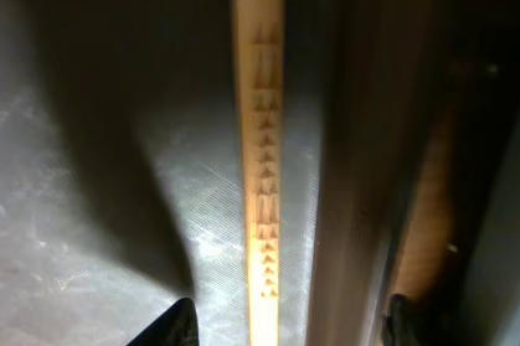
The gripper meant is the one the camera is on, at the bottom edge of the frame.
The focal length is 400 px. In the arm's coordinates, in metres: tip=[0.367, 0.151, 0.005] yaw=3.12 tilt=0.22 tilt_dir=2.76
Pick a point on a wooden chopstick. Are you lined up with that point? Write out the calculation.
Wooden chopstick: at (261, 199)
Where the gripper would land: (277, 308)
Gap right in the picture ≈ -0.004 m
Gap up in the picture ≈ 0.033 m
Picture right, in the arm's axes = (cos(yaw), sin(yaw)) = (cos(3.12), sin(3.12)) = (-1.000, 0.022)
Picture up, in the arm's axes = (-sin(yaw), cos(yaw)) = (-0.022, -1.000)
Move = gap right × picture right + gap up × picture up = -0.004 × (-1.000, 0.022) + 0.033 × (-0.022, -1.000) = (0.003, -0.033) m
New position = tip + move = (0.367, 0.151) + (0.003, -0.033) = (0.370, 0.118) m
Length of the move = √(0.003² + (-0.033)²) = 0.033 m
Lined up (within 0.02 m)? 0.033 ≥ 0.02, so no
